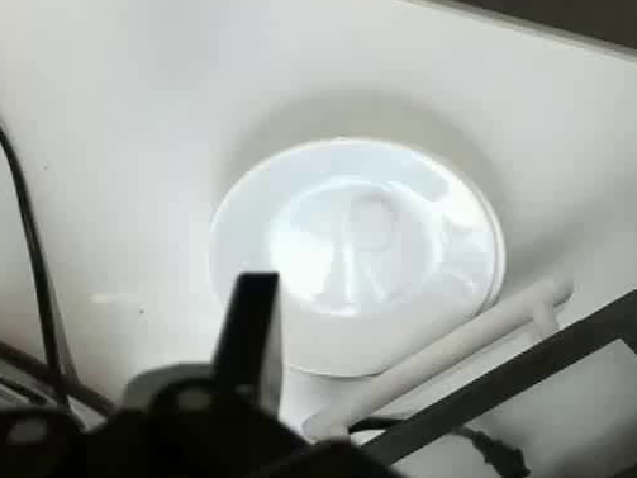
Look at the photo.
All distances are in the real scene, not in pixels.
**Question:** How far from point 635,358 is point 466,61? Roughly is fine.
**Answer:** 21 cm

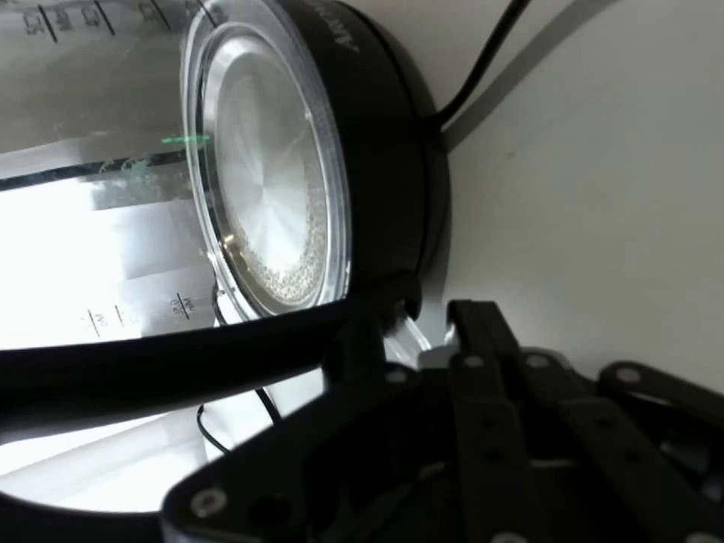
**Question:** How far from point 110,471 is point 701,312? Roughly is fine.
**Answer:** 73 cm

